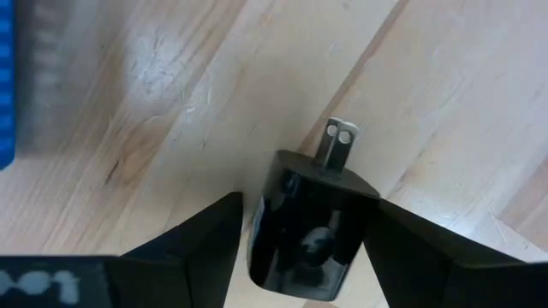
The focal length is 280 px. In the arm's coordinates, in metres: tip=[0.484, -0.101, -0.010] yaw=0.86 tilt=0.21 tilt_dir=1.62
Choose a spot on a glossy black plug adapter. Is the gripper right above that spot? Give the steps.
Glossy black plug adapter: at (309, 223)
Where the gripper would land: (301, 204)
Error right in the image ≈ -0.005 m (measured parallel to the ground, though from here the point appears right of the landing spot)
Error up in the image ≈ 0.005 m (measured parallel to the ground, though from here the point appears below the landing spot)
Image right, in the arm's axes = (cos(yaw), sin(yaw)) = (cos(0.86), sin(0.86)) = (0.652, 0.758)
Image up, in the arm's axes = (-sin(yaw), cos(yaw)) = (-0.758, 0.652)
Move = error right × image right + error up × image up = -0.005 × (0.652, 0.758) + 0.005 × (-0.758, 0.652) = (-0.007, -0.001) m
New position = tip + move = (0.484, -0.101) + (-0.007, -0.001) = (0.477, -0.102) m
Length of the move = √((-0.007)² + (-0.001)²) = 0.007 m
Lined up (within 0.02 m)? 0.007 < 0.02, so yes
